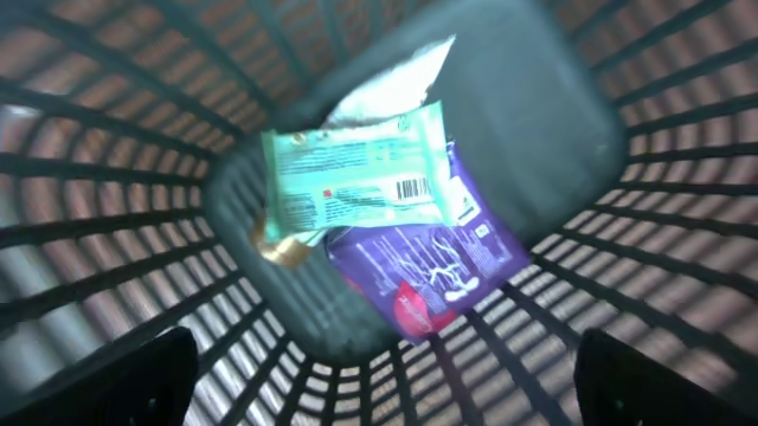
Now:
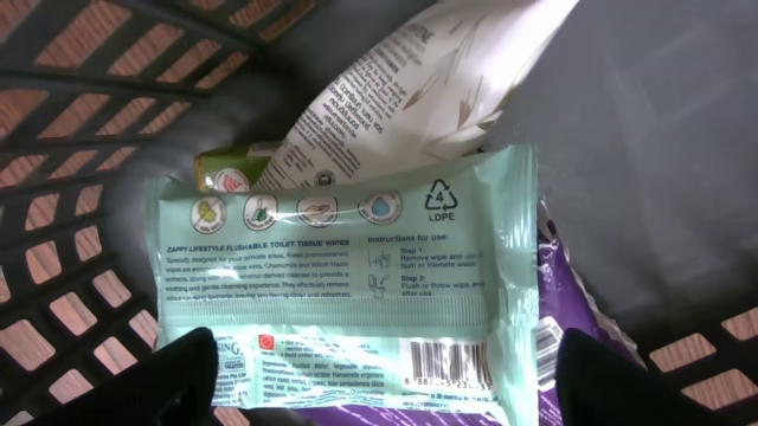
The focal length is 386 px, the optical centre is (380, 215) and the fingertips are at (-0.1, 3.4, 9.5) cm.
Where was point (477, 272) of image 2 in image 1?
[421, 148]
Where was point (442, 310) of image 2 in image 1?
[408, 165]
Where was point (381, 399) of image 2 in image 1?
[384, 210]
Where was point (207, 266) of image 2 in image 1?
[299, 159]
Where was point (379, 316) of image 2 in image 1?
[381, 171]
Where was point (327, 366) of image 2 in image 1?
[357, 199]
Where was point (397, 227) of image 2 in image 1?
[386, 135]
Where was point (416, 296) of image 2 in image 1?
[396, 160]
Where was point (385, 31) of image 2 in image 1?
[368, 78]
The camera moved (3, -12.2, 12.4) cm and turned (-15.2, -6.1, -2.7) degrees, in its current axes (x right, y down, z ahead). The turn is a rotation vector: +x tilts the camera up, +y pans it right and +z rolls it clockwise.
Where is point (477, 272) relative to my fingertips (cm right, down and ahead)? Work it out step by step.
Same point in image 1: (421, 148)
Lens distortion: small
Corrected for the turn = (421, 148) rotated by (15.2, 6.1, 2.7) degrees = (475, 35)
Disparity in y = 35 − 272 = -237 px
Pixels from centre = 35 − 215 = -180 px
Depth = (focal length × move down − pixels from centre × move ahead) ÷ disparity = (386 × (-12.2) − (-180) × 12.4) ÷ (-237) = (-4709.2 − (-2232)) ÷ (-237) = -2477.2 ÷ (-237) = 10.5 cm
Right of the camera = (x − centre x) × depth ÷ focal length = (477 − 380) × 10.5 ÷ 386 = 2.6 cm
Down from the camera = (y − centre y) × depth ÷ focal length = (272 − 215) × 10.5 ÷ 386 = 1.6 cm
Offset = (right, down, depth) − fingertips = (2.6, 1.6, 10.5) − (-0.1, 3.4, 9.5) = (2.7, -1.8, 1.0) cm
Would the fingertips close on that exact spot? no
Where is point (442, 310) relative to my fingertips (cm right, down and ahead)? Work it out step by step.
Same point in image 1: (408, 165)
Lens distortion: small
Corrected for the turn = (408, 165) rotated by (15.2, 6.1, 2.7) degrees = (459, 55)
Disparity in y = 55 − 310 = -255 px
Pixels from centre = 55 − 215 = -160 px
Depth = (focal length × move down − pixels from centre × move ahead) ÷ disparity = (386 × (-12.2) − (-160) × 12.4) ÷ (-255) = (-4709.2 − (-1984)) ÷ (-255) = -2725.2 ÷ (-255) = 10.7 cm
Right of the camera = (x − centre x) × depth ÷ focal length = (442 − 380) × 10.7 ÷ 386 = 1.7 cm
Down from the camera = (y − centre y) × depth ÷ focal length = (310 − 215) × 10.7 ÷ 386 = 2.6 cm
Offset = (right, down, depth) − fingertips = (1.7, 2.6, 10.7) − (-0.1, 3.4, 9.5) = (1.8, -0.8, 1.2) cm
Would the fingertips close on that exact spot? maybe
